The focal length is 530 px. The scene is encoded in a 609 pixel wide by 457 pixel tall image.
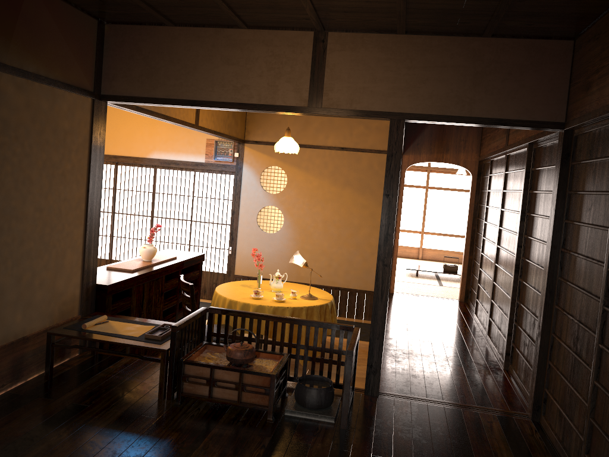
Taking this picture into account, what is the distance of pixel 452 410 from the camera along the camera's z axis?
12.1ft

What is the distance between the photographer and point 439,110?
12.1 ft

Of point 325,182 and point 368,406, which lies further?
point 325,182

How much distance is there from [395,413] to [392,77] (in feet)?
7.60

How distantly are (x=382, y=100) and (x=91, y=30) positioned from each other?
7.32 feet

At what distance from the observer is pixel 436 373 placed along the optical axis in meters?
4.41

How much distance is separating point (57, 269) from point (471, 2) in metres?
3.28

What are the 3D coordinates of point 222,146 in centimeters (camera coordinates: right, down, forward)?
(-125, -102, 800)

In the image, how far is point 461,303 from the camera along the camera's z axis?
24.1ft

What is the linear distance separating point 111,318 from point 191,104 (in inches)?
68.7

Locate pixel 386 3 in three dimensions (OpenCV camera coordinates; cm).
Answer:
(49, -125, 314)

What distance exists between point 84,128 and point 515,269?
3739 millimetres

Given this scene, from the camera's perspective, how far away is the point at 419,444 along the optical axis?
124 inches

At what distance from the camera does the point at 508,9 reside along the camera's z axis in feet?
10.1

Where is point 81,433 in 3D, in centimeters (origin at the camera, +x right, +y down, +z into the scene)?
(-125, 123, 295)

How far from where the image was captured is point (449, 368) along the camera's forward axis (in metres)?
4.60

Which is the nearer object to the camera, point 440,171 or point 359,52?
point 359,52

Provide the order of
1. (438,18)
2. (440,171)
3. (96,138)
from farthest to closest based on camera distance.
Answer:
1. (440,171)
2. (96,138)
3. (438,18)

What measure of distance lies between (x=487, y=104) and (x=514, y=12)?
67 centimetres

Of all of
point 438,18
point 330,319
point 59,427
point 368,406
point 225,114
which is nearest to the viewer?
point 59,427

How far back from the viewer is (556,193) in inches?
140

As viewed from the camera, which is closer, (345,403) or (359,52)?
(345,403)

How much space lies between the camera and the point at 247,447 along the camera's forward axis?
2.95 meters
